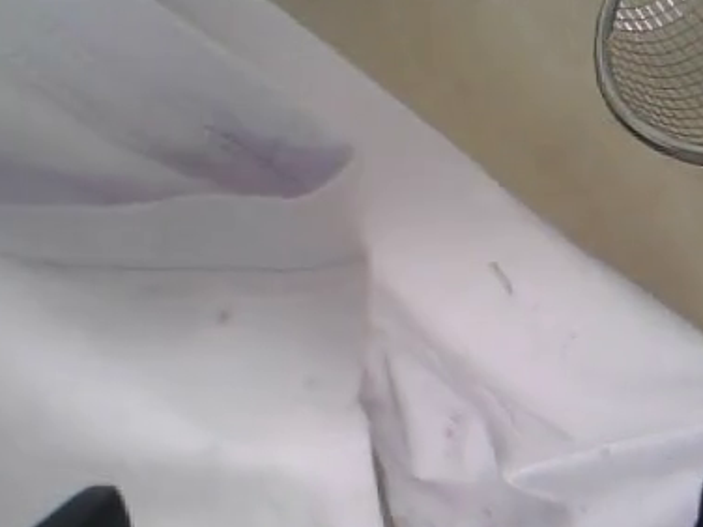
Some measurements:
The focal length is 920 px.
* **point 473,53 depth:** 22.1 in
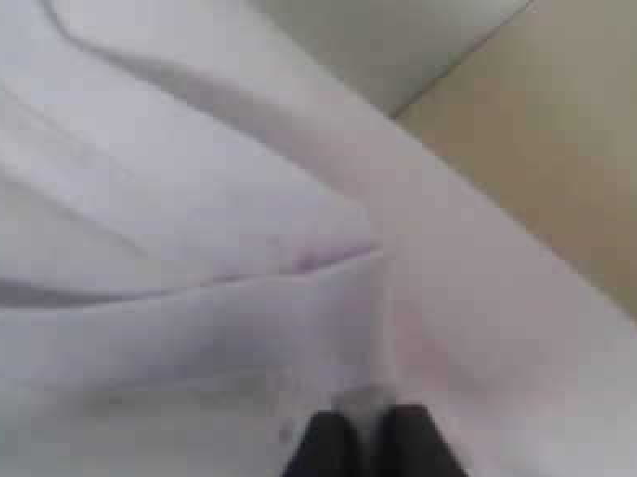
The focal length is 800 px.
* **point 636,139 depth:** 21.1 in
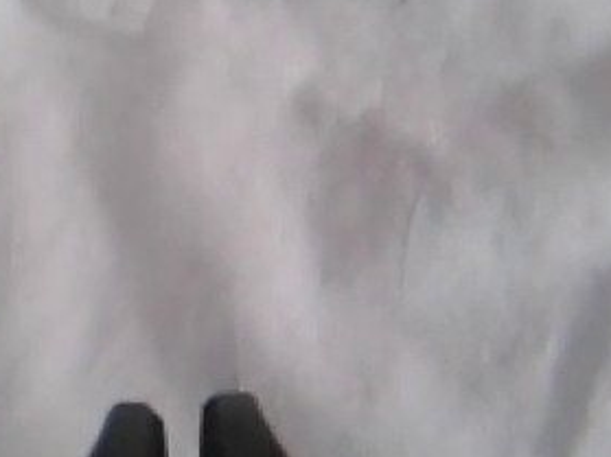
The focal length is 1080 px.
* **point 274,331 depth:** 8.0 in
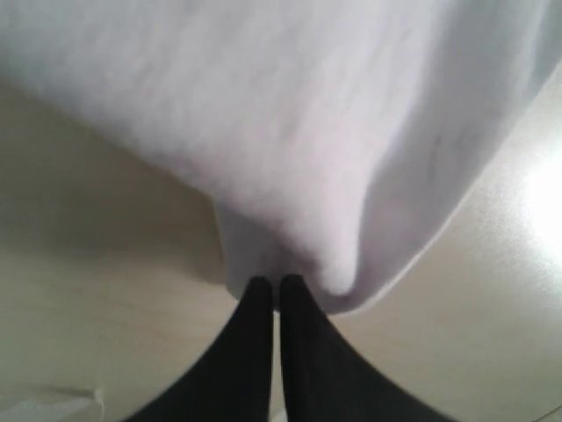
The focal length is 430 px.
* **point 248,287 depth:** 4.3 in
